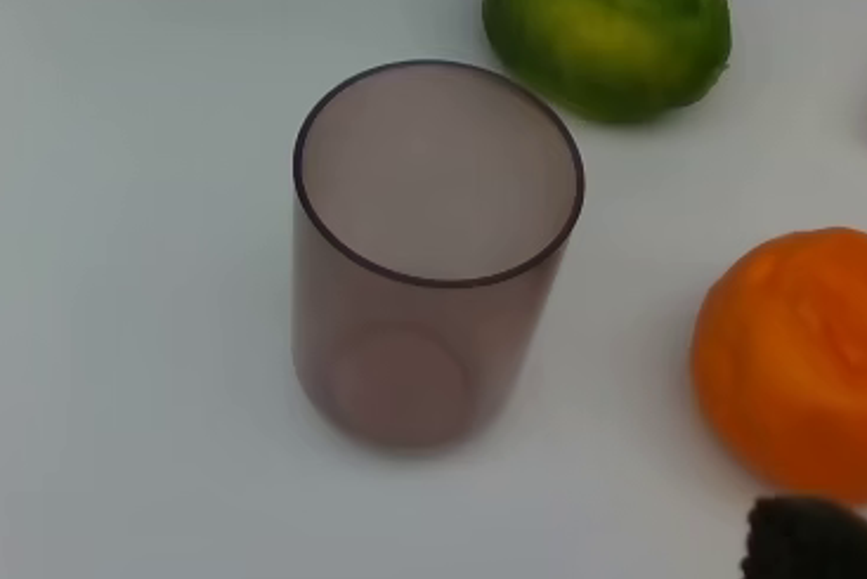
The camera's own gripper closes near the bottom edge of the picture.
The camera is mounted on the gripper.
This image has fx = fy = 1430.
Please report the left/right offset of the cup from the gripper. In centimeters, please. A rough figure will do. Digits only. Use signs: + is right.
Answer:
4
